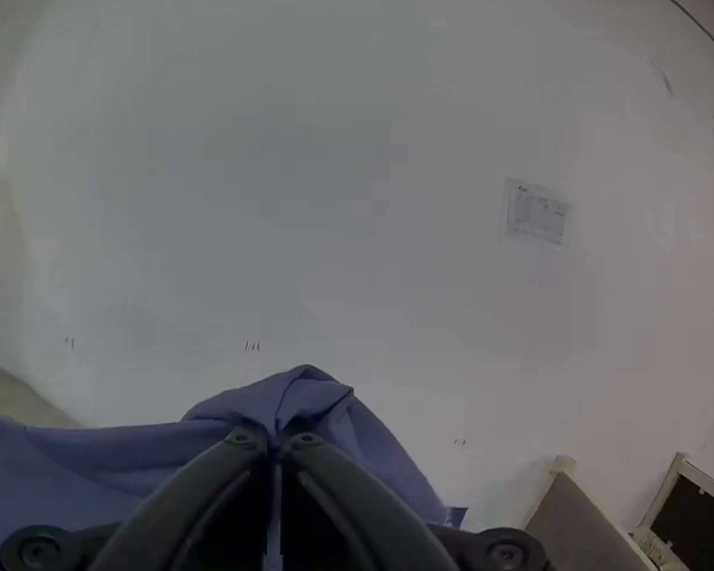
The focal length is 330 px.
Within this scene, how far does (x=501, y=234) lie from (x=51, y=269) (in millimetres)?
1399

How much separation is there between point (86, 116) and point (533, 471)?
6.087 feet

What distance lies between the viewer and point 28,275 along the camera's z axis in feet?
2.58

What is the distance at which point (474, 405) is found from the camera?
2.682 ft

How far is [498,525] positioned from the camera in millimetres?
824

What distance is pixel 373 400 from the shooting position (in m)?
0.81

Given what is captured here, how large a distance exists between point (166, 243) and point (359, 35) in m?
0.82

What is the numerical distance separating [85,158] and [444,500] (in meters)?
1.56

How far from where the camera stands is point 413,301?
0.81 m

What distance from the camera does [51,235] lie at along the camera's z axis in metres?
0.79

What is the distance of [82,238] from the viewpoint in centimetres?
78.8

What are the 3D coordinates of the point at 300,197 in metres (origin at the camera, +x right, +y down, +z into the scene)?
(-0.136, -0.220, 0.797)

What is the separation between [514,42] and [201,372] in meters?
1.34

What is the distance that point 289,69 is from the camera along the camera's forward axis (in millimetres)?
791

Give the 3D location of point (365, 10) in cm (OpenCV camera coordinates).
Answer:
(7.9, -82.4, 78.6)

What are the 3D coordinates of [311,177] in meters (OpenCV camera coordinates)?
(-0.107, -0.272, 0.797)

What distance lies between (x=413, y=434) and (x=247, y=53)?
3.838ft

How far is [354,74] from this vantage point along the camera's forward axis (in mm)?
791
